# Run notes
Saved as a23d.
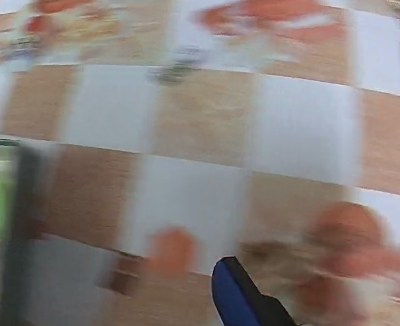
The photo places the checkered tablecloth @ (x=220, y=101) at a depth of 0.223 m.
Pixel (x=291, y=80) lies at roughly 0.219 m from the camera.
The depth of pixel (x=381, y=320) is 0.171 m.
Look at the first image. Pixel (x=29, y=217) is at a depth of 0.213 m.
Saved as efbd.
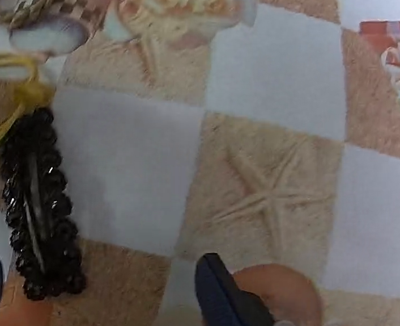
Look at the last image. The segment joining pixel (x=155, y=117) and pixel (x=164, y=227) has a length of 0.046 m.
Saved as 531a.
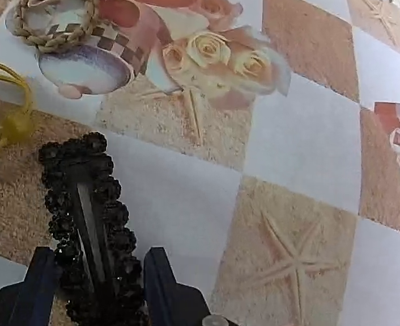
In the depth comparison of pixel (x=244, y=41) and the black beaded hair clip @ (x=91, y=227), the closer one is the black beaded hair clip @ (x=91, y=227).
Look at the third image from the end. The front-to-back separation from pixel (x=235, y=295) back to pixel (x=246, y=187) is 0.107 m.
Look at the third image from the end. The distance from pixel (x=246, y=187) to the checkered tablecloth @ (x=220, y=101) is 0.058 m.
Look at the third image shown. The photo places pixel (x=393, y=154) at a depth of 0.183 m.
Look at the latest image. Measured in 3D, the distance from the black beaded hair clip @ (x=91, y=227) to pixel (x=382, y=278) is 0.145 m.
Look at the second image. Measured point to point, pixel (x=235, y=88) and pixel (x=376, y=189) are 0.081 m apart.
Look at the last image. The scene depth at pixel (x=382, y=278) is 0.156 m.
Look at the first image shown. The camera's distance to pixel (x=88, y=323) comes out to 0.194 m.
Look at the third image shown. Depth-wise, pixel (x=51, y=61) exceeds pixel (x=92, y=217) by 0.024 m.
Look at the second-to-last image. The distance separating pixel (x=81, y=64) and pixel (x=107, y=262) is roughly 0.089 m.
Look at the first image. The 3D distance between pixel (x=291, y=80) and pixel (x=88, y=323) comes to 0.201 m.
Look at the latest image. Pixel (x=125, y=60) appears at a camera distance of 0.153 m.
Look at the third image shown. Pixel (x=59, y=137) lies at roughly 0.133 m from the camera.
